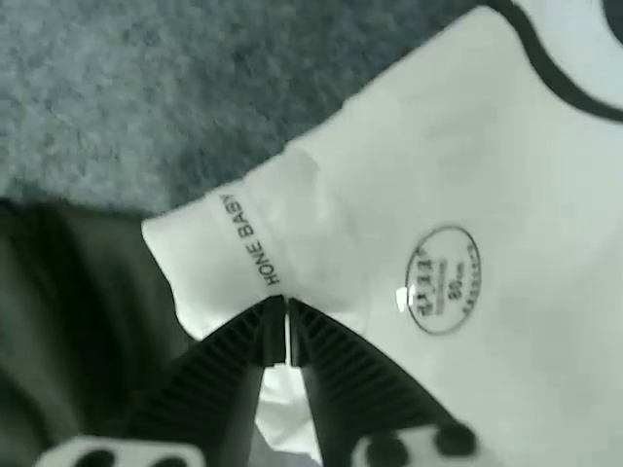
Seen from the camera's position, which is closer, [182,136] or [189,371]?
[189,371]

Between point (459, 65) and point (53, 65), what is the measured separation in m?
0.113

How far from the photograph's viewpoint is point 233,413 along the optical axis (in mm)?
88

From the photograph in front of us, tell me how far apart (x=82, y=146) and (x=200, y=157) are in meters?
0.035

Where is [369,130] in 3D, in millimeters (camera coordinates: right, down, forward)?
(17, -29, 122)

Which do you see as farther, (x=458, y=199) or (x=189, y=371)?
(x=458, y=199)

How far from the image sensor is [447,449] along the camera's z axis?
73 millimetres

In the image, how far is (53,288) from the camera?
122mm

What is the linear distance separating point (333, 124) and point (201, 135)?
0.128ft

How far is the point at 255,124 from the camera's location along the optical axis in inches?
5.06

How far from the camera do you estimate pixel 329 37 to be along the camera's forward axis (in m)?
0.121

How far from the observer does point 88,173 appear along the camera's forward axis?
13.4 cm

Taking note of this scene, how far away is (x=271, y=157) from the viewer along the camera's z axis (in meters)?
0.129

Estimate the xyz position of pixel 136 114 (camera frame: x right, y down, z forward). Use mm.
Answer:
(-50, -35, 129)

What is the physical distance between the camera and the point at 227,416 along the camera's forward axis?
86 mm

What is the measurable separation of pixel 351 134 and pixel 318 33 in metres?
0.029

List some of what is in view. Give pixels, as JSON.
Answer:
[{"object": "round label", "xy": [443, 281]}, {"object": "lettered collar band", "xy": [248, 239]}]
